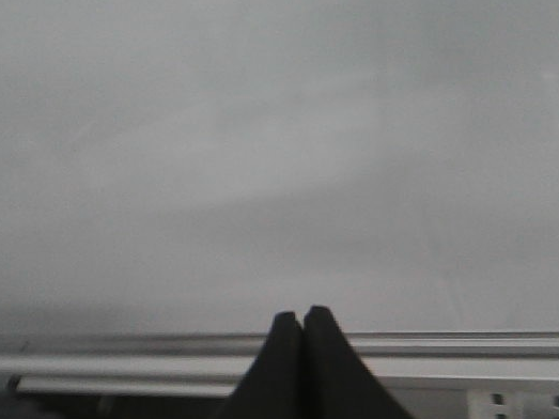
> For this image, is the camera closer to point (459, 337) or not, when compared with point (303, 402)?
no
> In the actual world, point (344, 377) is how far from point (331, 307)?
0.272 m
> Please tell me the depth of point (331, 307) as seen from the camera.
0.352 m
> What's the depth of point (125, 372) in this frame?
0.399 m
